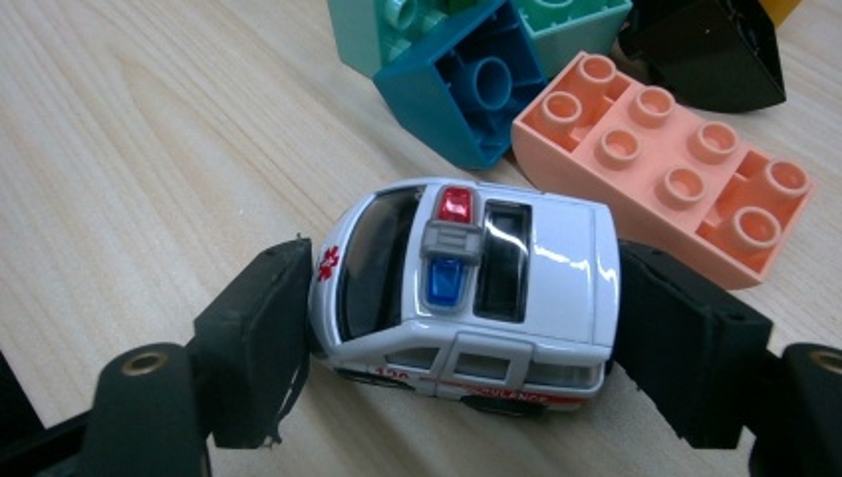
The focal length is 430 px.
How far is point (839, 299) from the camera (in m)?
0.106
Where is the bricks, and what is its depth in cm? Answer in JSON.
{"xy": [666, 165], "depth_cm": 10.1}
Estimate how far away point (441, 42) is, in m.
0.104
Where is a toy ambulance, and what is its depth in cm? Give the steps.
Location: (467, 289)
Edges: (314, 264), (618, 316)
Size in the image = √((618 - 314)² + (316 - 264)²) = 308 px
Physical size ≈ 5.7 cm
Distance = focal length × physical size / size in the image = 430 × 5.7 / 308 = 8.0 cm
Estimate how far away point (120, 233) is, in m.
0.116
